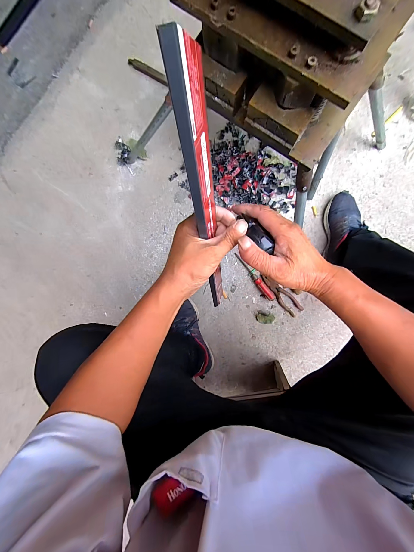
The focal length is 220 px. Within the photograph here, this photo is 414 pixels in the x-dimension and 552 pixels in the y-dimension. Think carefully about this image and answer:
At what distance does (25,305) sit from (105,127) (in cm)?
71.9

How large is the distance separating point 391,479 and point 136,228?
2.798 ft

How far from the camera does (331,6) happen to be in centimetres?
27.6

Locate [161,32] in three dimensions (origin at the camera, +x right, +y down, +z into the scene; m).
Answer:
(-0.025, -0.133, 0.120)

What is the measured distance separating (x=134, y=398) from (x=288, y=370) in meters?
0.619

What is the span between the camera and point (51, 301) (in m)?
0.812

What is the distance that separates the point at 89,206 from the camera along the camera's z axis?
0.792m

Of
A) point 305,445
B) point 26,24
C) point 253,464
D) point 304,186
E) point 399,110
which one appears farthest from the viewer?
point 26,24

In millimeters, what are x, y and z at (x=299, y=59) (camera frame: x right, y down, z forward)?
(136, -318, 320)

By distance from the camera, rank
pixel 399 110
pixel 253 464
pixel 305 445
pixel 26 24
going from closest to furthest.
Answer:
pixel 253 464 < pixel 305 445 < pixel 399 110 < pixel 26 24

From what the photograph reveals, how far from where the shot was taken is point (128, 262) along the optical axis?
79.8 cm

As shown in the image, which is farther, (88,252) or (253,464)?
(88,252)

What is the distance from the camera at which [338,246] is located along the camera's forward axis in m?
0.642

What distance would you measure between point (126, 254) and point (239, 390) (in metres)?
0.627

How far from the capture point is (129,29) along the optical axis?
31.50 inches

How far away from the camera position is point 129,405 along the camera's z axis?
269 mm

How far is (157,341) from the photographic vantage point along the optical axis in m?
0.294

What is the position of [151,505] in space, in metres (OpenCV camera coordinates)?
(-0.056, 0.231, 0.220)

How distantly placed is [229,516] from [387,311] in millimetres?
266

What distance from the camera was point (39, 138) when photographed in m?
0.811

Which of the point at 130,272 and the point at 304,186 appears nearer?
the point at 304,186

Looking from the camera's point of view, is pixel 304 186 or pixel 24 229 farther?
pixel 24 229

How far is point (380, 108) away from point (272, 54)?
43.1 centimetres
